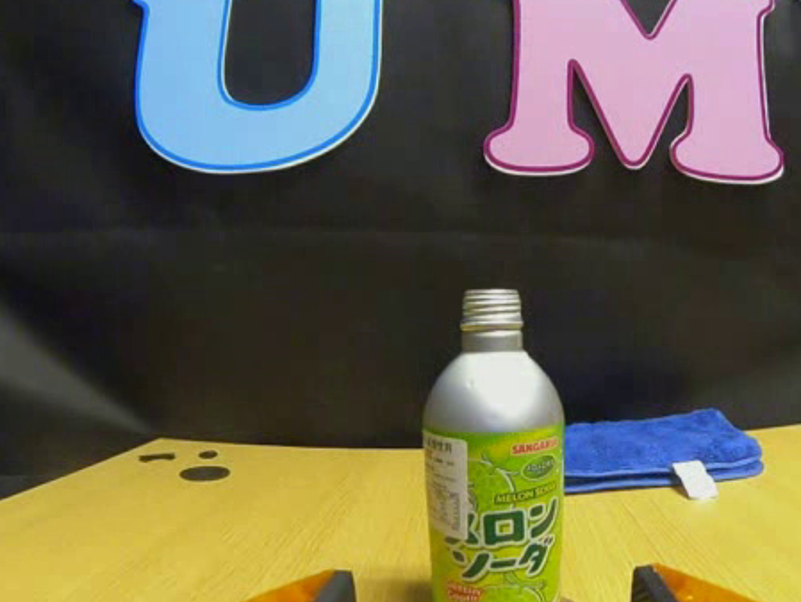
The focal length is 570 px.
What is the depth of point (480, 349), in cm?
20.4
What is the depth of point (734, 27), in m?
0.457
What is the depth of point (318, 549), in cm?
31.2
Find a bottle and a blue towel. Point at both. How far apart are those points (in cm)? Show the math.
Bottle: pixel (495, 408), depth ≈ 19.0 cm
Blue towel: pixel (621, 452), depth ≈ 48.2 cm
Offset in the image plane ≈ 15.6 cm
Depth offset = 48.2 - 19.0 = 29.2 cm
Straight-line distance = sqrt(offset in the image plane^2 + depth offset^2) = sqrt(15.6^2 + 29.2^2) = 33.1 cm
